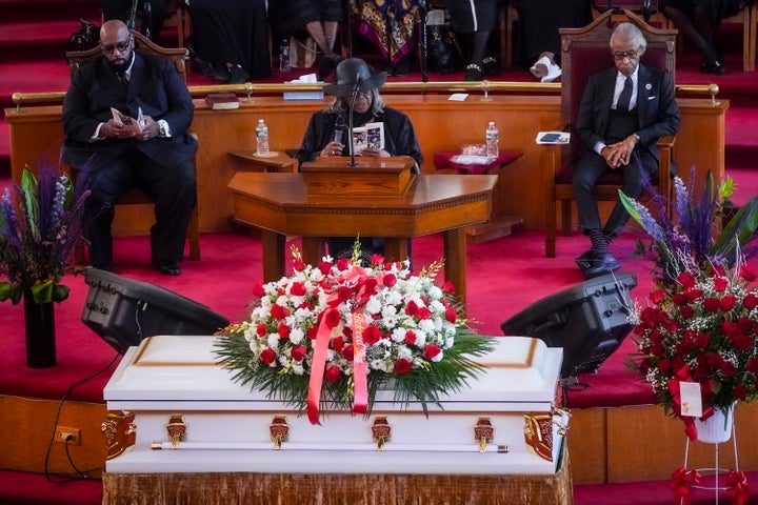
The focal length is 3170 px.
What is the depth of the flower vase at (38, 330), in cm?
1182.8
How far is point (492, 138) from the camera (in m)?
15.500
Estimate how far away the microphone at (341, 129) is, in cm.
1314.1
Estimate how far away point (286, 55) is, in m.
19.672
